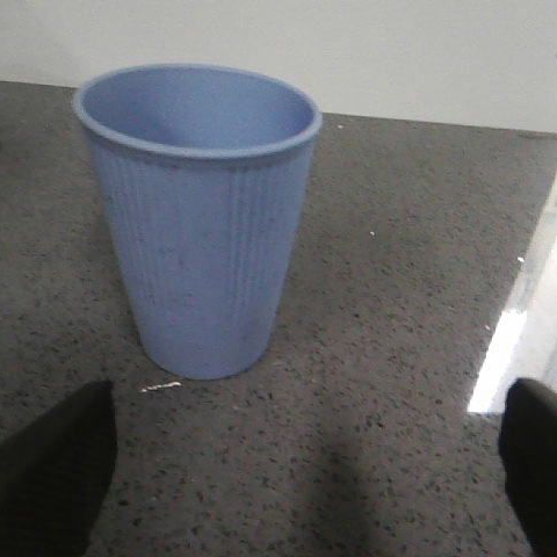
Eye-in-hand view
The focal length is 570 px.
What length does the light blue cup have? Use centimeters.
12.0 cm
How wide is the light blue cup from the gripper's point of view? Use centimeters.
7.0 cm
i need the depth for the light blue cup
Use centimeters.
23.6 cm
